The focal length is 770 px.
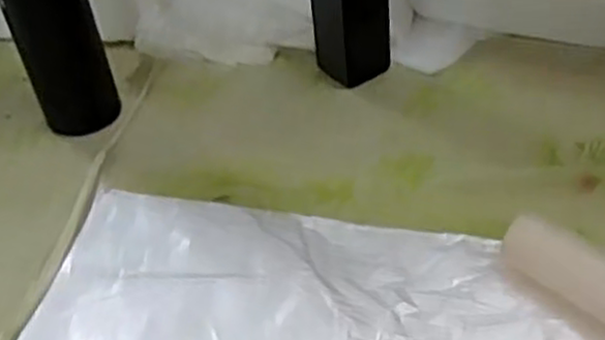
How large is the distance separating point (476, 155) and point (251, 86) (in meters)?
0.23

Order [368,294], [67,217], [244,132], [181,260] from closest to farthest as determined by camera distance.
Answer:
[368,294]
[181,260]
[67,217]
[244,132]

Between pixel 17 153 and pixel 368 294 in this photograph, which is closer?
pixel 368 294

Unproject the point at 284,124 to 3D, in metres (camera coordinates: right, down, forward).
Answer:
(-0.014, -0.039, 0.676)

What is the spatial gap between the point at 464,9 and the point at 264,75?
0.20 m

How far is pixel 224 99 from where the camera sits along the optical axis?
71.3 cm

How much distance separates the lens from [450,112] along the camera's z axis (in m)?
0.66

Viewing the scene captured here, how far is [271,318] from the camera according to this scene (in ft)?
1.62

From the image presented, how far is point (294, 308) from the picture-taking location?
497mm

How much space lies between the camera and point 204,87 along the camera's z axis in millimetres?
730

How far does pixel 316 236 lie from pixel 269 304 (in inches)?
2.62

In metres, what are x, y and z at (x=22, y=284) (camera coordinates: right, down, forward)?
(-0.190, 0.079, 0.560)

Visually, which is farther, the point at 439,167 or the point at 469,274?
the point at 439,167

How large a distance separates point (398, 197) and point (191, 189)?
166 millimetres

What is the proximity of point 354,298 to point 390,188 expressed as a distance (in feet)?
0.41

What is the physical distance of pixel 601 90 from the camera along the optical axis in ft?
2.20

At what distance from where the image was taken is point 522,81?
2.255 feet

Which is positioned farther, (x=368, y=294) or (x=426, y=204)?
(x=426, y=204)

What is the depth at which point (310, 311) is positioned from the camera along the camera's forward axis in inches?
19.42

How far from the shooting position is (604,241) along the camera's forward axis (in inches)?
20.95

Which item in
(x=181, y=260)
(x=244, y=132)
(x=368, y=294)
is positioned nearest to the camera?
(x=368, y=294)

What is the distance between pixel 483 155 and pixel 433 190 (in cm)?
5.9

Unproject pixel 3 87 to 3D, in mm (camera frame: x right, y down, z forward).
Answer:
(-275, -77, 763)
